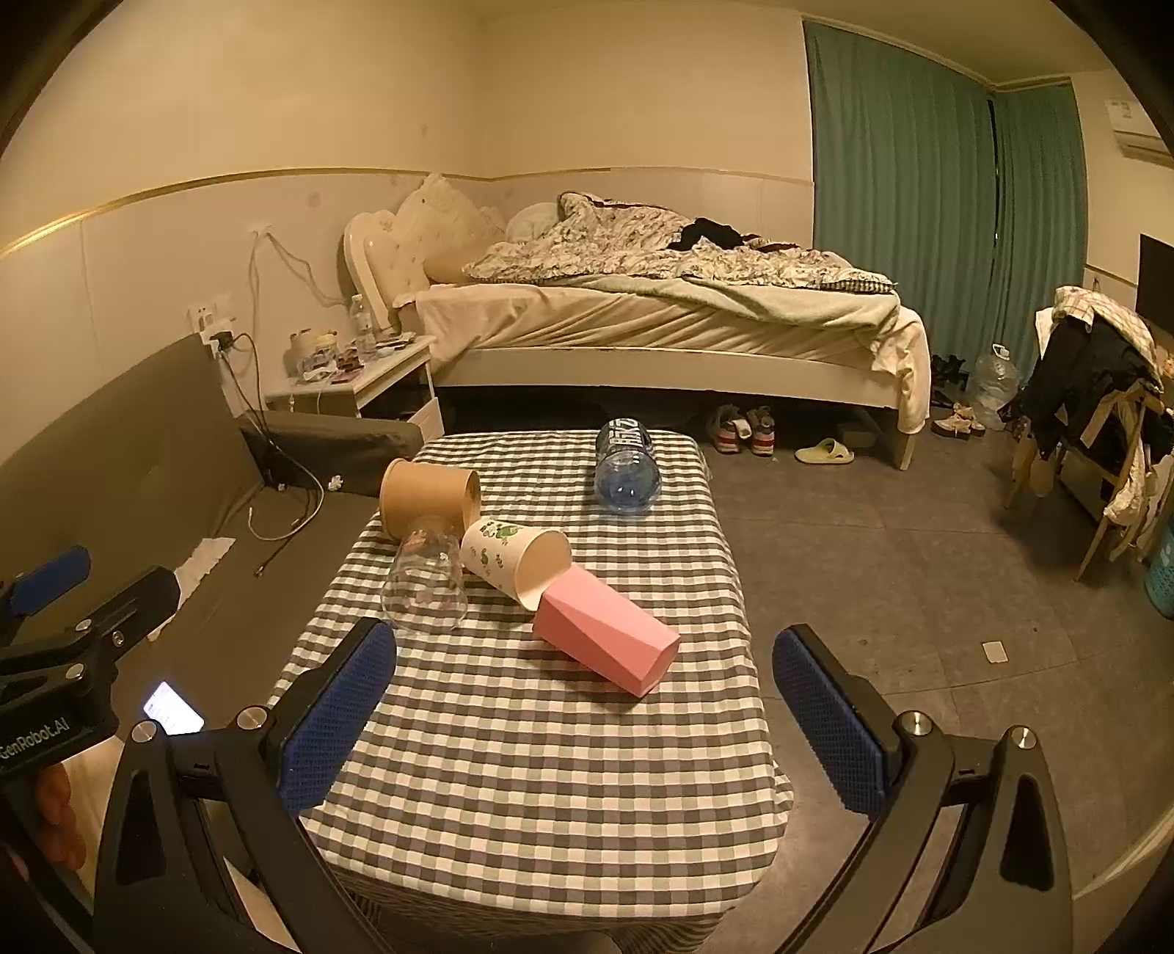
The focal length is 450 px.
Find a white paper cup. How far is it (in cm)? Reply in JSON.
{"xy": [515, 558], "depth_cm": 35.3}
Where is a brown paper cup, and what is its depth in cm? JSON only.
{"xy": [413, 492], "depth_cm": 42.0}
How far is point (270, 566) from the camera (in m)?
0.721
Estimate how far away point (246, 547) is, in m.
0.763
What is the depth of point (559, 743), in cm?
27.8
